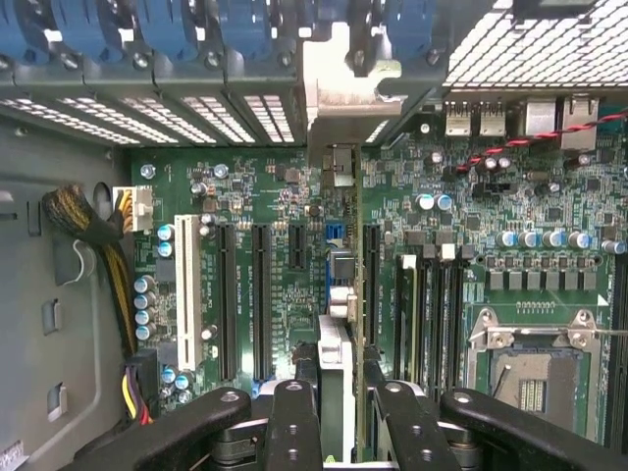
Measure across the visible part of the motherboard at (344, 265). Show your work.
Real size ≈ 27.7 cm
Opposite edges: (135, 251), (614, 285)
Size in the image = √((614 − 135)² + (285 − 251)²) = 480 px
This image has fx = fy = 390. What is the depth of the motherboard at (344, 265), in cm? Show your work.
Distance = focal length × real size / size in the image = 390 × 27.7 / 480 = 22.5 cm
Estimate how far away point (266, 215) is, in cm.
22.1
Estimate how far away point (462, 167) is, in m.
0.197
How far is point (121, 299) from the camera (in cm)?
21.3
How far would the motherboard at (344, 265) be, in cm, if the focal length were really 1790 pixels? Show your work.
Distance = focal length × real size / size in the image = 1790 × 27.7 / 480 = 103.3 cm
